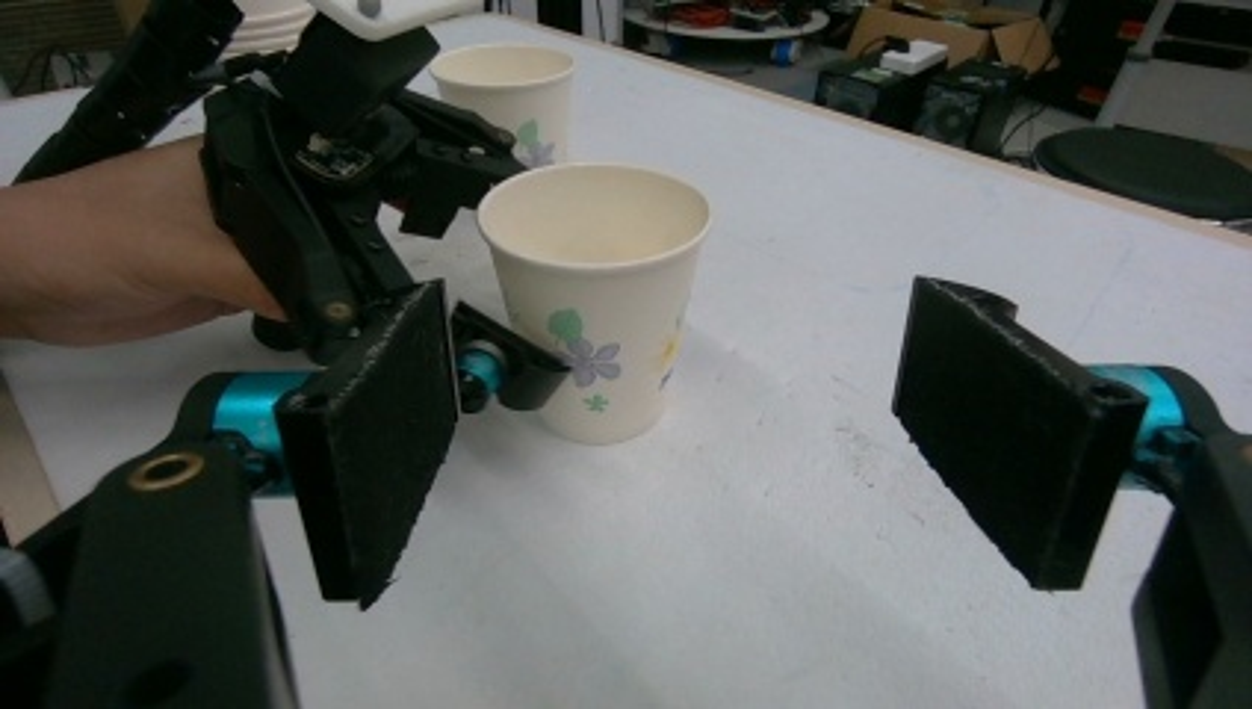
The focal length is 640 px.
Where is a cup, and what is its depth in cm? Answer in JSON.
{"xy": [592, 228], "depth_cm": 23.2}
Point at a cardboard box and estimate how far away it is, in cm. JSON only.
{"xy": [984, 33], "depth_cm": 210.6}
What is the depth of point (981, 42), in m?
2.11
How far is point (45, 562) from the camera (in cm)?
6.4
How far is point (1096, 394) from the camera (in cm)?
7.1
